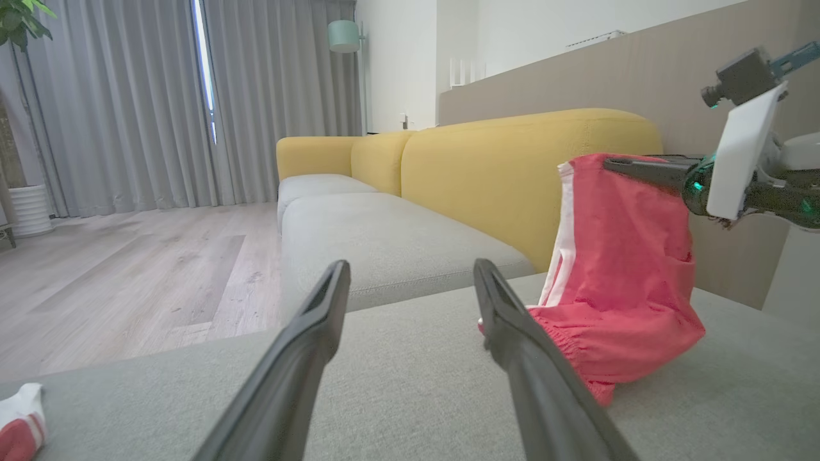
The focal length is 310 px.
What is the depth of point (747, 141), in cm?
18.9
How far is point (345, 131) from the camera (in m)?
3.525
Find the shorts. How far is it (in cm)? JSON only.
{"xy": [621, 269], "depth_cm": 30.4}
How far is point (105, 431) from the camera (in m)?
0.229
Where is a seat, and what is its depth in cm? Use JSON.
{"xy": [397, 397], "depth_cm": 26.2}
